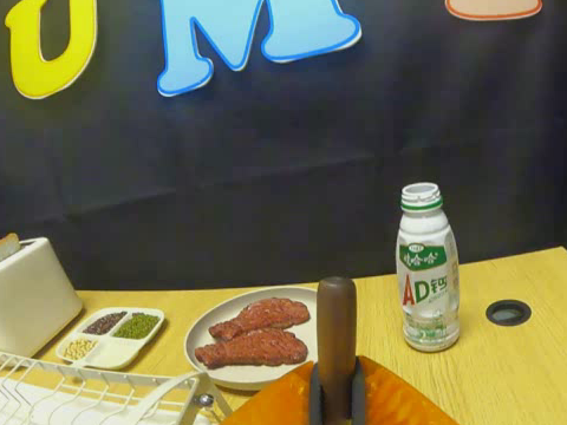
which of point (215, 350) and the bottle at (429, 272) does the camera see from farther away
point (215, 350)
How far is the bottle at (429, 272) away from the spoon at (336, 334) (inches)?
approximately 9.7 in
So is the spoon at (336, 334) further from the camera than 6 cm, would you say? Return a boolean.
true
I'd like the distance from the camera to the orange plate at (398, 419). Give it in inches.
approximately 3.6 in
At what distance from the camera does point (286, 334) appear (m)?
approximately 0.438 m
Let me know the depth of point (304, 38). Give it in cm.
approximately 50.6 cm
